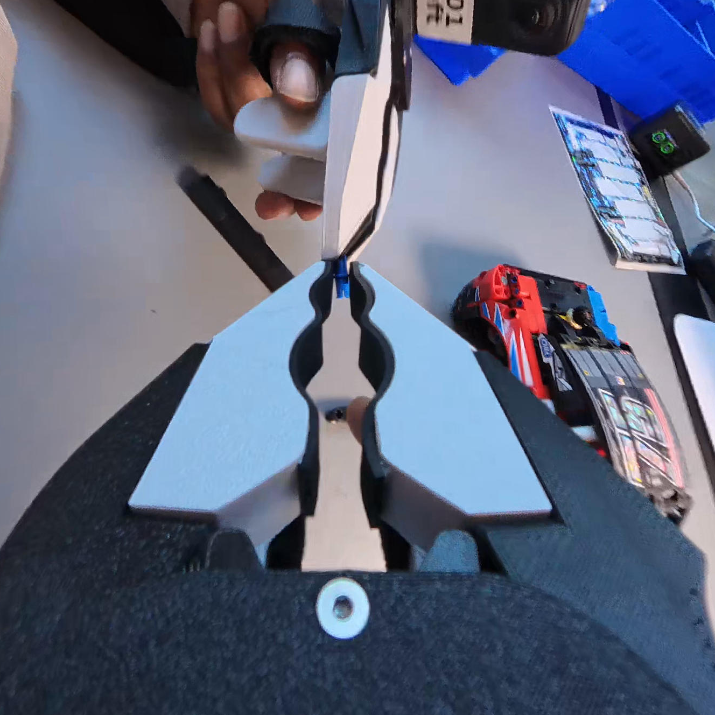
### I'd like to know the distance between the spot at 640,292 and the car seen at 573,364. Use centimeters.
27.1cm

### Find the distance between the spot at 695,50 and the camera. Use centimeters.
48.7cm

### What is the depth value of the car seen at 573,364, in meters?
0.251m

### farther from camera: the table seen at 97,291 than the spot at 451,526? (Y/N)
Y

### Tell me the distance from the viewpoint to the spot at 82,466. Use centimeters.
7.1cm

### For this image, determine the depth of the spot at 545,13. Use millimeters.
181mm

